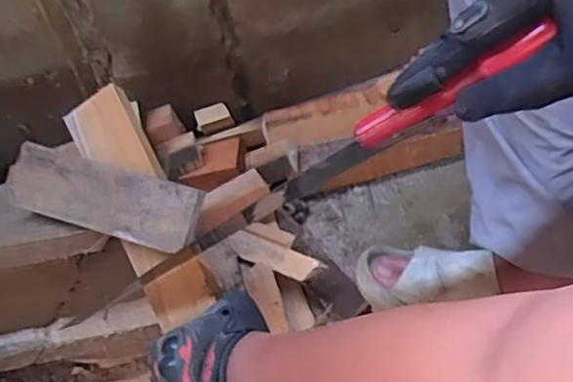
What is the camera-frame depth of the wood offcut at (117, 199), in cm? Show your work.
Edge pixels: (11, 166), (196, 227)
True size across the line of sight: about 17.4 cm
Size in pixels = sqrt((196 - 11)^2 + (227 - 166)^2) = 195 px
Focal length: about 580 px
Depth = focal length * true size / size in pixels = 580 * 17.4 / 195 = 51.8 cm
